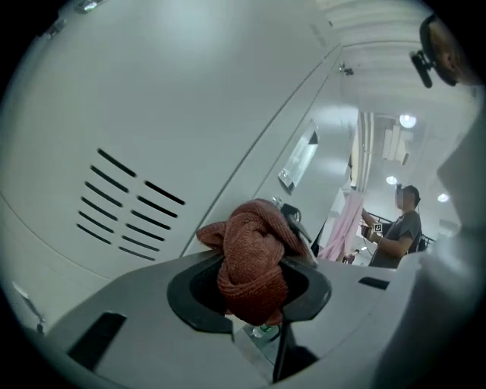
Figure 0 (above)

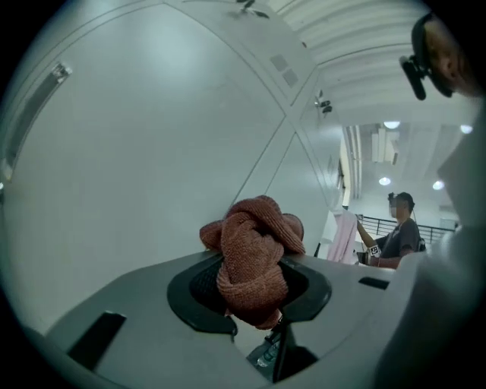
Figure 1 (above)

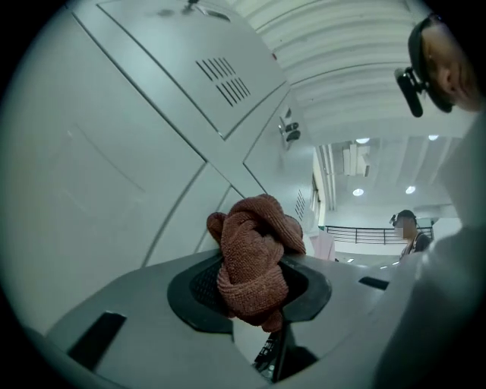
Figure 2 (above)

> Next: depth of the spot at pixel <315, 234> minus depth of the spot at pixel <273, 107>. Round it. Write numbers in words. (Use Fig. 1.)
thirteen centimetres
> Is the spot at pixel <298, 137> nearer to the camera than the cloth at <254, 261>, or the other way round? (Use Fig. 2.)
the cloth at <254, 261>
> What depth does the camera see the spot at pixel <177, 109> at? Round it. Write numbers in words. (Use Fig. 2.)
seven centimetres
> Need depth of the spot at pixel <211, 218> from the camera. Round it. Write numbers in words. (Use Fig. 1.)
ten centimetres
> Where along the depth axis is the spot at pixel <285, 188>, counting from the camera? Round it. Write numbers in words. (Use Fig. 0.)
fourteen centimetres
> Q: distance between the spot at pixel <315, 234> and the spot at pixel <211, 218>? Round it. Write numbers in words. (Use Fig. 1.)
twenty-seven centimetres
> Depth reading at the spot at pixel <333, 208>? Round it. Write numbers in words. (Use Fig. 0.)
sixty-six centimetres
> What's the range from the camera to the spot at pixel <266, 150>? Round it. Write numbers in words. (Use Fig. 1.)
thirteen centimetres
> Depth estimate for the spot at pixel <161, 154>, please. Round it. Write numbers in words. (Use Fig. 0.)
six centimetres
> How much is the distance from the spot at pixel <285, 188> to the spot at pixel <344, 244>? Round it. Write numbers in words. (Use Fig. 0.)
ninety-three centimetres
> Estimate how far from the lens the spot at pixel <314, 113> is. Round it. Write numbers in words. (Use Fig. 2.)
one hundred two centimetres
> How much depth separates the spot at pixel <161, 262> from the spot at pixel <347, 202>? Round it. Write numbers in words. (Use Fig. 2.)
four hundred fourteen centimetres
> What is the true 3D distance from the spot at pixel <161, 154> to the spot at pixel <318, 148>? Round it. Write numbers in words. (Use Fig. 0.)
twenty centimetres
